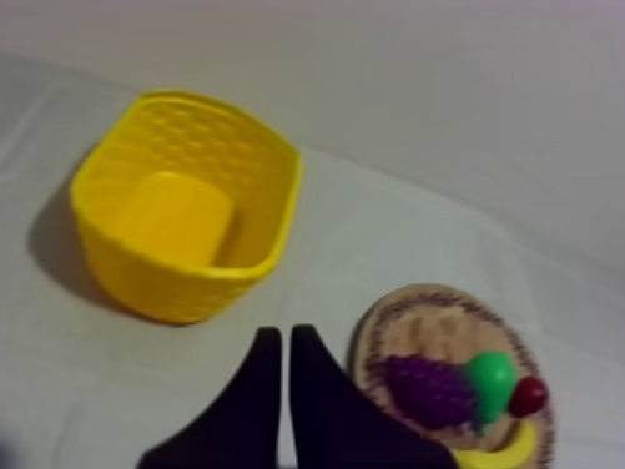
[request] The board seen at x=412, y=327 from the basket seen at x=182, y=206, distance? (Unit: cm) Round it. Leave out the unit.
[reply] 31
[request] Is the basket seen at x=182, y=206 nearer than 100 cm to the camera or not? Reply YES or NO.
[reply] YES.
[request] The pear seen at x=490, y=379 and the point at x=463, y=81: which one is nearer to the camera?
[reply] pear seen at x=490, y=379
